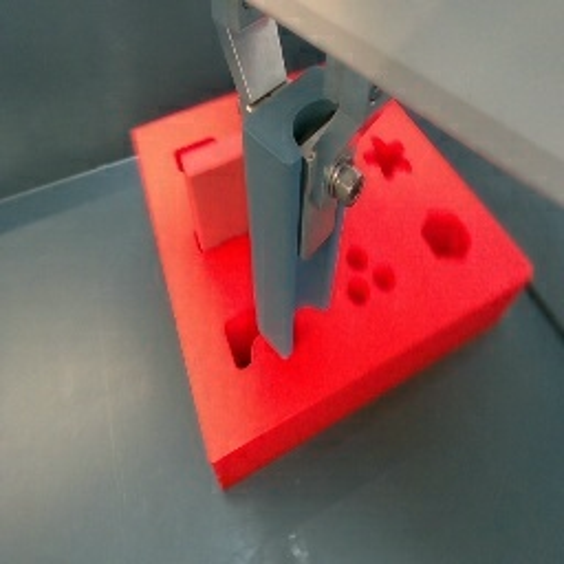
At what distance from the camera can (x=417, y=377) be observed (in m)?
0.249

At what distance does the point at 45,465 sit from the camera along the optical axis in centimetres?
22.1

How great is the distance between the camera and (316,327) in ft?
0.689

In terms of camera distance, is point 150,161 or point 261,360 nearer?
point 261,360

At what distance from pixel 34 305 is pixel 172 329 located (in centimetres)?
11.7

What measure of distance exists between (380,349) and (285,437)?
0.068 m

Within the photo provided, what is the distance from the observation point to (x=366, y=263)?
0.233 meters

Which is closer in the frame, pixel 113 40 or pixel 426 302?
pixel 426 302

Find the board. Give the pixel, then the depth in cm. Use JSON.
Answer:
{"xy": [419, 309], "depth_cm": 21.6}

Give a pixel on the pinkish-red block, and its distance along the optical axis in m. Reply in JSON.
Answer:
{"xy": [210, 188], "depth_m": 0.207}

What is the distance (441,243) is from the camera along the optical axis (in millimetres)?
266

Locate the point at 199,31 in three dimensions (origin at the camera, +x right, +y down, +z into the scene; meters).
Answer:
(-0.073, -0.179, 0.326)

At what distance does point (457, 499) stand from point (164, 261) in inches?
8.69

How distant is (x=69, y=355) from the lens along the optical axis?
0.839 ft

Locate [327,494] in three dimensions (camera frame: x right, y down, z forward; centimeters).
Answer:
(3.2, 10.0, 21.4)

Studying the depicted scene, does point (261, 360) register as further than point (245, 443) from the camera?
Yes

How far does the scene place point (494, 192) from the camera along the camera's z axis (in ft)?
0.995

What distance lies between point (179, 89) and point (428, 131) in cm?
25.8

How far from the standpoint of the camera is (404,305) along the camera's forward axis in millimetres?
217
